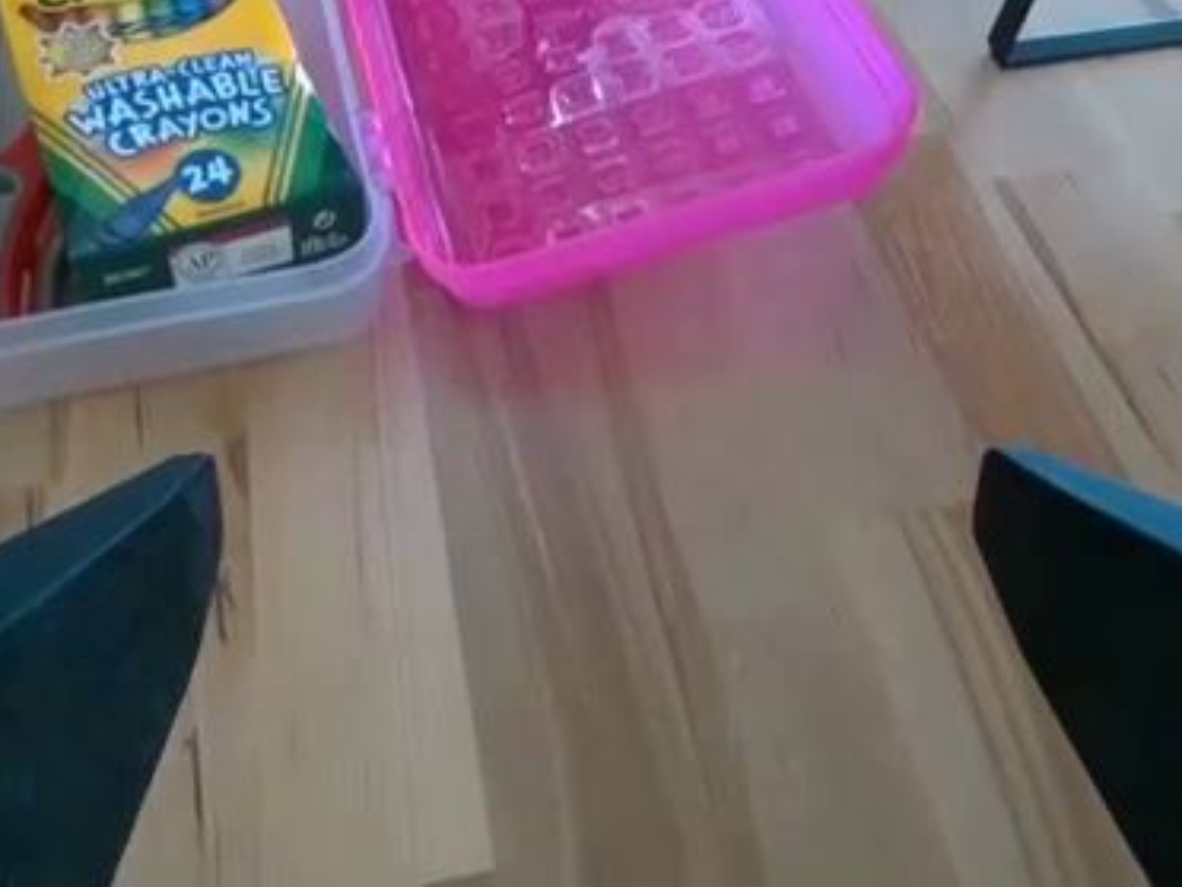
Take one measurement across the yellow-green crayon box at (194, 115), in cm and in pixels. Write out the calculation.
Physical size: about 6.7 cm
Endpoints: (43, 147), (311, 91)
Apparent size = sqrt((311 - 43)^2 + (147 - 91)^2) = 274 px
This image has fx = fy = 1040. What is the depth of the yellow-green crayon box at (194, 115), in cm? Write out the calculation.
Distance = focal length * physical size / apparent size = 1040 * 6.7 / 274 = 25.4 cm
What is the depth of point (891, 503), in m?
0.24
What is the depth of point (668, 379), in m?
0.27
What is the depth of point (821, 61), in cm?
30.5
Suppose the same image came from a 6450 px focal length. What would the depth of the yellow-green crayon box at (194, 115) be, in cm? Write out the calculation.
Distance = focal length * physical size / apparent size = 6450 * 6.7 / 274 = 157.7 cm
